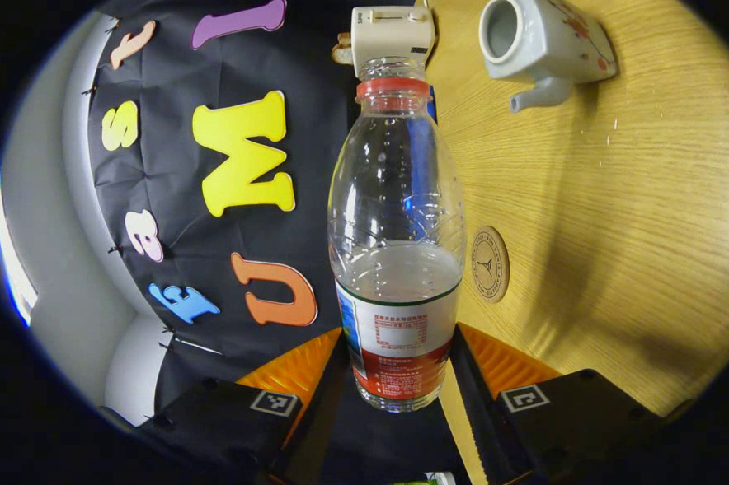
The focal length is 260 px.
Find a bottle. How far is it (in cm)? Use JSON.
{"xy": [393, 205], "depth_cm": 9.5}
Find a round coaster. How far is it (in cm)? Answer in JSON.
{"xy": [489, 258], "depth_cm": 29.6}
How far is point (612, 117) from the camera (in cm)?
11.1
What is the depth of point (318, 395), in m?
0.08
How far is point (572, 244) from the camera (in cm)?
16.5
